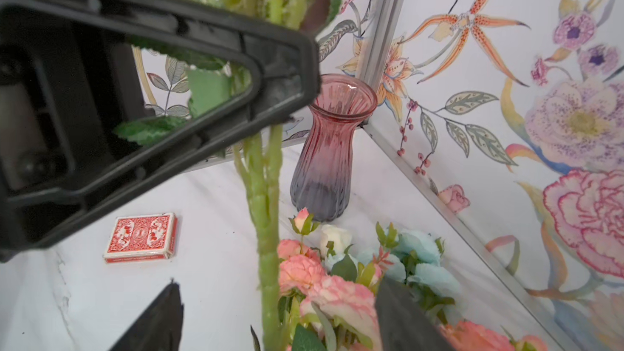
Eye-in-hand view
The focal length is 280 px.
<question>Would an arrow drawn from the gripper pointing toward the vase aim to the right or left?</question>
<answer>right</answer>
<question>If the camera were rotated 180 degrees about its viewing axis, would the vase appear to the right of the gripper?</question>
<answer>no</answer>
